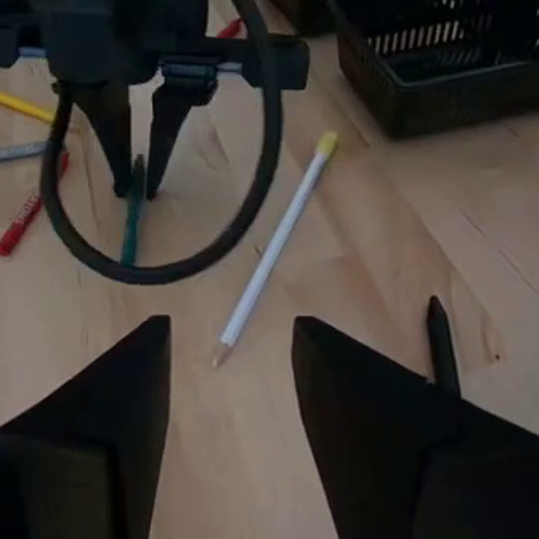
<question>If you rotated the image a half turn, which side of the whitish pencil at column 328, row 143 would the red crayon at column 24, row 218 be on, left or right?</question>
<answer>Right</answer>
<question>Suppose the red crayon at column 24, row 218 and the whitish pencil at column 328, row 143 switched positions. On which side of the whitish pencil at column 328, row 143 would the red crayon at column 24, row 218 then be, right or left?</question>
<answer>Right</answer>
